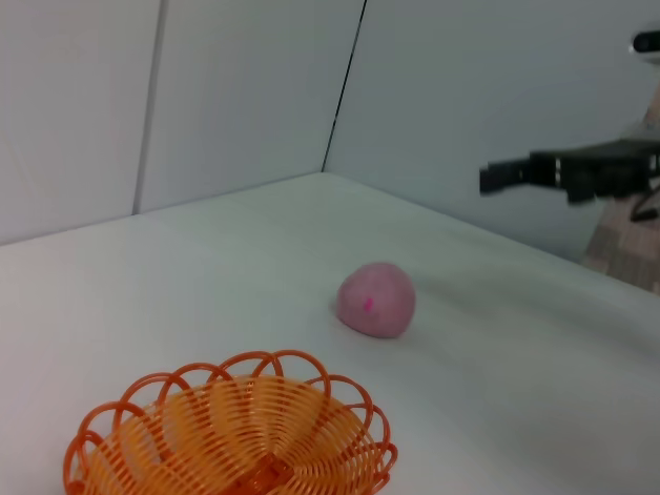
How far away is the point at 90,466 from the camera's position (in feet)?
0.906

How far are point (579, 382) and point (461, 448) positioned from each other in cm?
17.3

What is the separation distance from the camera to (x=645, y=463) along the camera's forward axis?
447 mm

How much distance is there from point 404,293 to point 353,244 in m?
0.195

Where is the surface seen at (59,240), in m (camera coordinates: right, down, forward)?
(-0.227, -0.006, 0.538)

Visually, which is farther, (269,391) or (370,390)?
(370,390)

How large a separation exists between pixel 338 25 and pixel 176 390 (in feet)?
1.933

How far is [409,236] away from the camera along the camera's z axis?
2.528ft

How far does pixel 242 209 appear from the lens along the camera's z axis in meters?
0.717

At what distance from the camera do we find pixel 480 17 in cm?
82.3

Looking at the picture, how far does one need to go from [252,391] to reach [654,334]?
49.0cm

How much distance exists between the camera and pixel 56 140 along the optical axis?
0.513 m

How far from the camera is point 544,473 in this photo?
1.339ft

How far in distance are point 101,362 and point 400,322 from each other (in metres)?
0.231

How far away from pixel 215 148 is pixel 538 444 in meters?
0.444

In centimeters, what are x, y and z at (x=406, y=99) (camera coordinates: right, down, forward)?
(10.4, -20.4, 88.5)

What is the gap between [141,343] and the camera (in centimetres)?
43.0

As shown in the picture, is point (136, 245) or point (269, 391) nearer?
point (269, 391)

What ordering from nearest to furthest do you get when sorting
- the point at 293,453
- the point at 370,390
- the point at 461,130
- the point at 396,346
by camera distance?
the point at 293,453 → the point at 370,390 → the point at 396,346 → the point at 461,130

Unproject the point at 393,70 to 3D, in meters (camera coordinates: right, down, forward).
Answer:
(0.087, -0.242, 0.883)

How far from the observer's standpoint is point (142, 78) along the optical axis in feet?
1.859

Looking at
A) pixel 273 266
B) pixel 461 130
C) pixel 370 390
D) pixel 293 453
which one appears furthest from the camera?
pixel 461 130

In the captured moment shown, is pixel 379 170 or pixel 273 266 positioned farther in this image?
pixel 379 170
